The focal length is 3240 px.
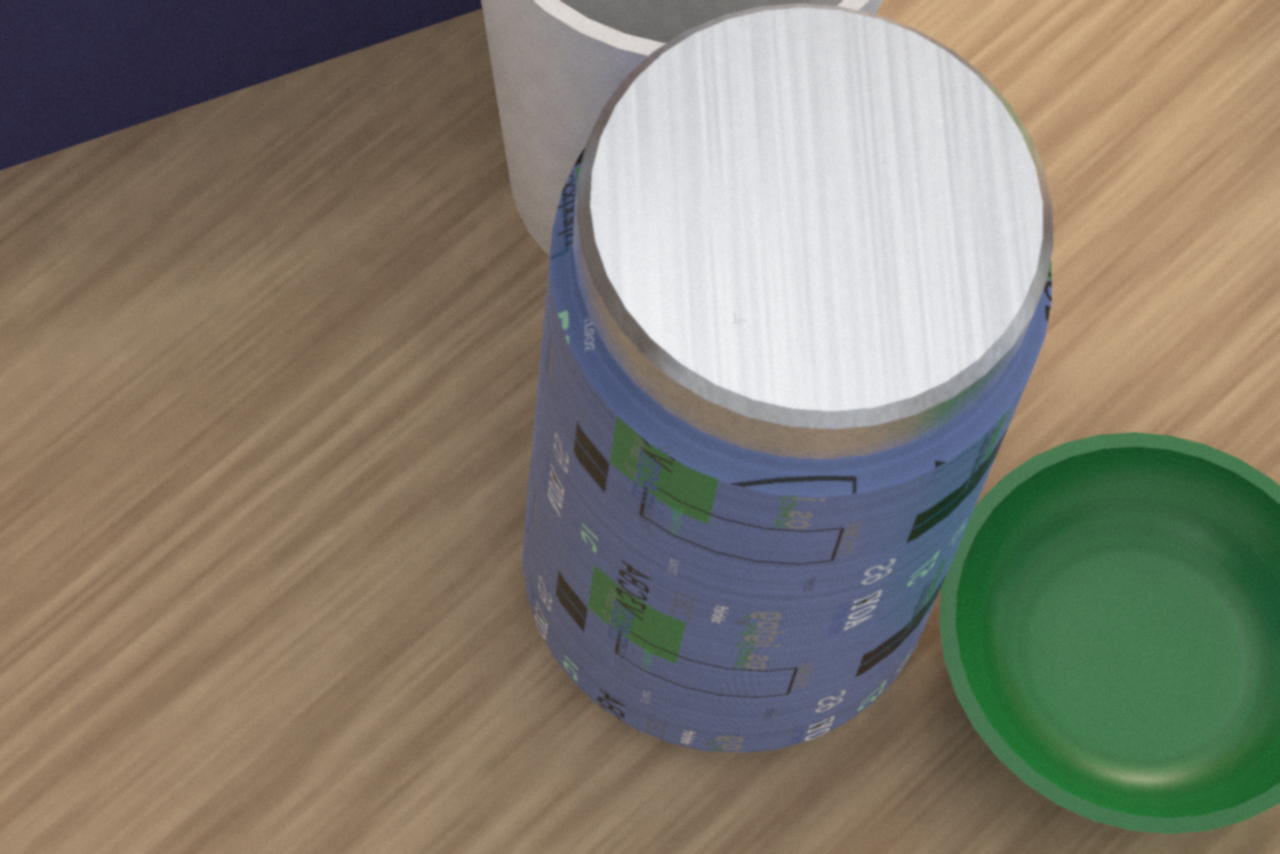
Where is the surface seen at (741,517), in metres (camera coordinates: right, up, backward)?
(0.016, -0.014, -0.496)

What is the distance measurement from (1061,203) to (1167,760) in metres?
0.120

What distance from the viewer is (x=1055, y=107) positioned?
2.181ft

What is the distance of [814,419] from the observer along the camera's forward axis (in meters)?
0.470

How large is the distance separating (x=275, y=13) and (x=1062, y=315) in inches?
6.56

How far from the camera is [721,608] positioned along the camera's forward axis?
531mm

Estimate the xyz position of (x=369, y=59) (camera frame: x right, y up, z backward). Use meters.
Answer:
(-0.055, 0.075, -0.658)

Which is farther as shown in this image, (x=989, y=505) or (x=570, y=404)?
(x=989, y=505)

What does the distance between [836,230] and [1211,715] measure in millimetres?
170

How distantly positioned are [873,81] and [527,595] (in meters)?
0.152

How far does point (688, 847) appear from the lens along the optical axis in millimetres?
595

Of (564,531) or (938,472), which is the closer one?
(938,472)

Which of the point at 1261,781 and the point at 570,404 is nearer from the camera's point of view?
the point at 570,404

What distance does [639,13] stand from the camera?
64.6cm

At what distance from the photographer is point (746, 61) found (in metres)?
0.493

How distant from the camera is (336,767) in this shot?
59.7 cm

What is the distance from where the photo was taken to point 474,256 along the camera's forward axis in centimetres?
64.2

